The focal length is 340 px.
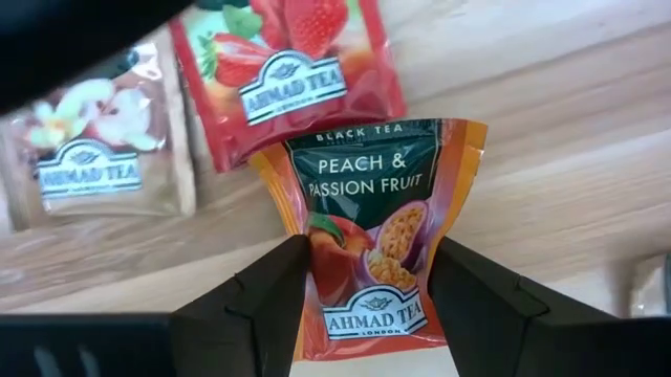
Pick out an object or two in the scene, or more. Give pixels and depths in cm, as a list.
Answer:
- red strawberry sachet [284, 73]: 10.9 cm
- pale beige sachet [100, 157]: 11.7 cm

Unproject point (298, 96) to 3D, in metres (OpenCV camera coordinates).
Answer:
(-0.013, -0.031, 0.110)

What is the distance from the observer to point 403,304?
0.097m

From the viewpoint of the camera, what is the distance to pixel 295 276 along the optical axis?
8.7cm

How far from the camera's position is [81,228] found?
0.124 m

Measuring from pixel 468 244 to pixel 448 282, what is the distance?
0.040 metres

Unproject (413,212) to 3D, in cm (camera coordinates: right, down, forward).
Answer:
(2.0, 0.5, 9.2)

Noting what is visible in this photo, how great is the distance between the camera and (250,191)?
119 mm

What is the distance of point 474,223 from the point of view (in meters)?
0.122

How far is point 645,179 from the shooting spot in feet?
0.384

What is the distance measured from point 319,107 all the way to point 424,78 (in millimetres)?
36

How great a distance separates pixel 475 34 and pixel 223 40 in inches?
3.17

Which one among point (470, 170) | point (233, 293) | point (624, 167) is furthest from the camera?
point (624, 167)

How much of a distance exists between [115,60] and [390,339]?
12.4cm

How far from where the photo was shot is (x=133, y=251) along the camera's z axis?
0.125m

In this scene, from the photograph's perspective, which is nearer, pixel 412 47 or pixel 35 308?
pixel 412 47

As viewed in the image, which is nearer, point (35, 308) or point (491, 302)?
point (491, 302)

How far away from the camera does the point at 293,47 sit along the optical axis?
107mm
